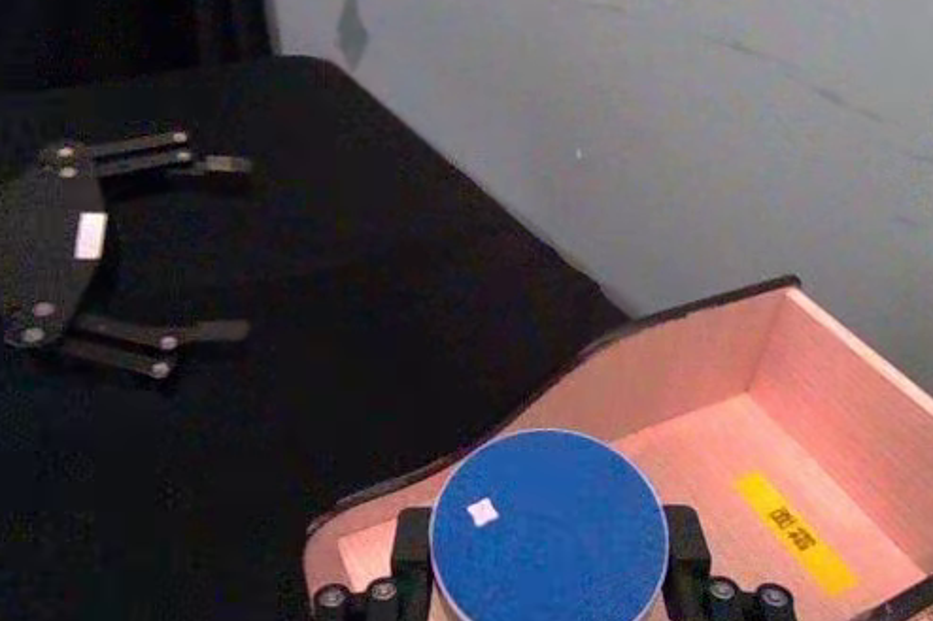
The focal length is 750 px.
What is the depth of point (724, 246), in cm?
39.5
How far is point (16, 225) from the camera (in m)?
0.265
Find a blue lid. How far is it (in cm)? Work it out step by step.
Location: (546, 538)
Edge pixels: (429, 542), (667, 542)
Size in pixels = 667 - 429 = 238 px
True size ≈ 4.7 cm
Depth = focal length * true size / size in pixels = 750 * 4.7 / 238 = 14.8 cm
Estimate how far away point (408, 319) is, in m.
0.458
